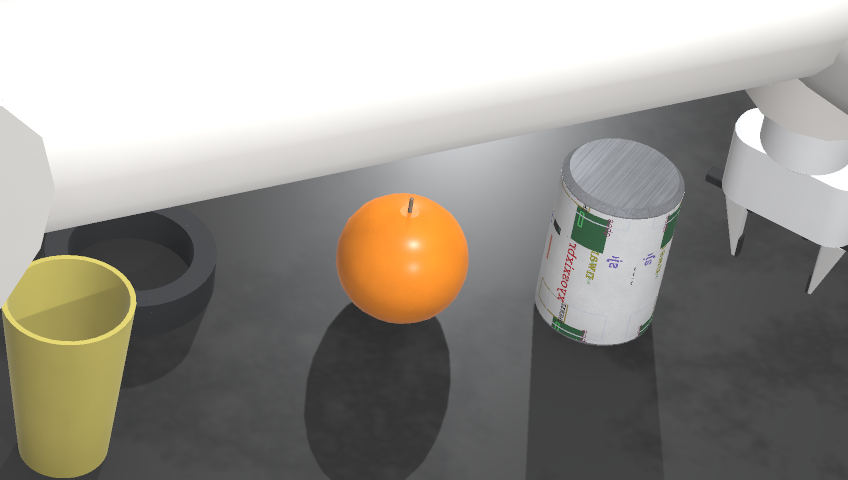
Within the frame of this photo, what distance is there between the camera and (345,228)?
1384 millimetres

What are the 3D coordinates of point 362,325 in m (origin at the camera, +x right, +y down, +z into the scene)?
(-0.037, 0.052, 1.400)

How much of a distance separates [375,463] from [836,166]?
31.3 centimetres

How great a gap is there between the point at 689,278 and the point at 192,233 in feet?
1.05

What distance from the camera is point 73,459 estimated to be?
1.26 meters

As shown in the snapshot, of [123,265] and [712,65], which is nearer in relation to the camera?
[712,65]

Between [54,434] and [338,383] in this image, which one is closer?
[54,434]

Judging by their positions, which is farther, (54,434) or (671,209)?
(671,209)

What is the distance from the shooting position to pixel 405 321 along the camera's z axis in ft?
4.53

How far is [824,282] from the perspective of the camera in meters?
1.49

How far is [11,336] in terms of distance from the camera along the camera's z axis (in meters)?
1.21

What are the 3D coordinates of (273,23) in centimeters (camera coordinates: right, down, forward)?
(-5.5, -7.9, 84.4)

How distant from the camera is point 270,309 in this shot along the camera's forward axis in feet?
4.59

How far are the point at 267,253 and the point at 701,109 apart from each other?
35.5 cm

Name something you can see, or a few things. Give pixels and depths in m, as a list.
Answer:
- can (608, 241): 1.354 m

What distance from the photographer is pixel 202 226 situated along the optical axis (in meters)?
1.41

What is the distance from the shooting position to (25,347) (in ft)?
3.95

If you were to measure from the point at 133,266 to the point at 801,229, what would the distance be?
1.375 feet
